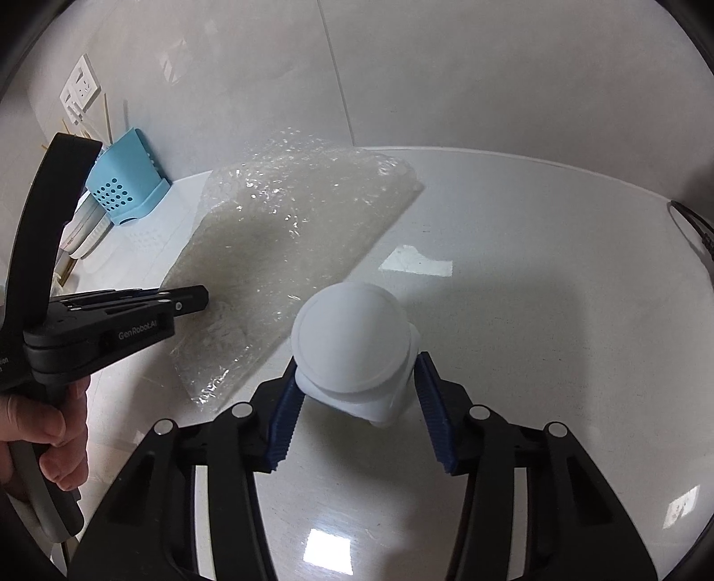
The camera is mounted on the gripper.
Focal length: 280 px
**Question:** Need depth of the surface at [259, 189] from the camera. Report lengths in cm.
**Answer:** 25.2

**Question:** What's the camera's distance to the surface at [512, 244] (cm)?
**Answer:** 17.0

**Question:** Is the surface at [203, 332] or is the white bottle seen at [353, 340] the farther one from the camera?
**Answer:** surface at [203, 332]

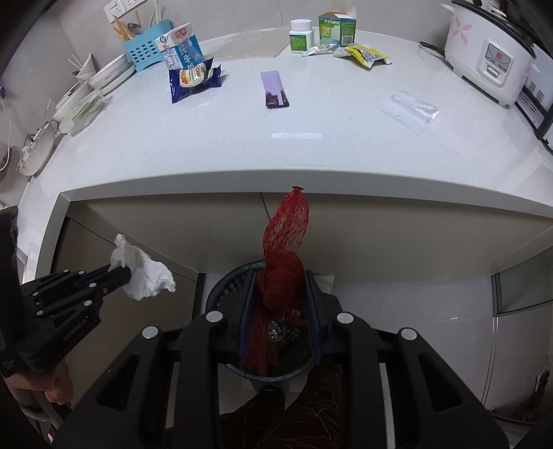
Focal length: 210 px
**Question:** Need depth of the purple wrapper seen at [275, 90] from the camera. Report lengths in cm.
**Answer:** 23.4

**Question:** What's the camera's distance to the blue snack wrapper seen at [194, 80] (cm)?
**Answer:** 24.2

**Question:** Is the surface at [230, 246] or is the yellow sachet seen at [368, 56] the farther one from the camera?
**Answer:** surface at [230, 246]

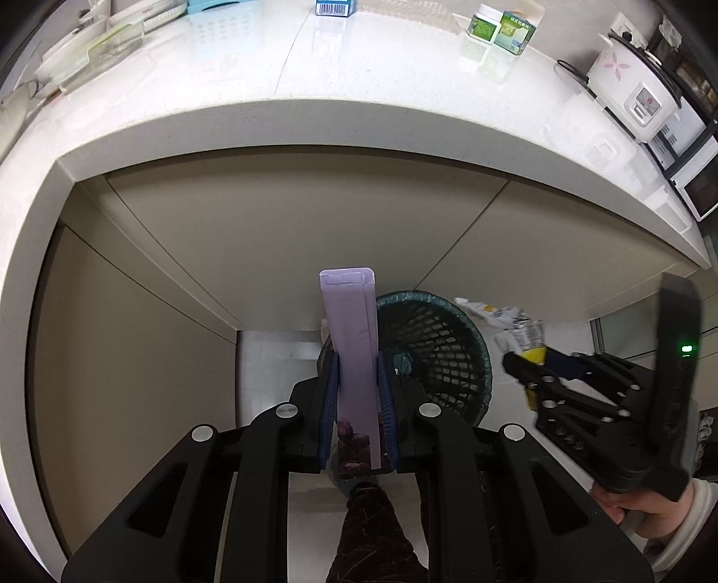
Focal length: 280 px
**Question:** Need depth of the dark patterned trouser leg seen at [372, 528] from the camera. Report lengths in cm.
**Answer:** 45.3

**Question:** What's the camera's distance to the long flat lilac sachet seen at [350, 323] (cm)?
**Answer:** 13.0

**Question:** Is the long white stone counter seen at [188, 103] or is the surface at [276, 379] the farther one from the camera?
**Answer:** surface at [276, 379]

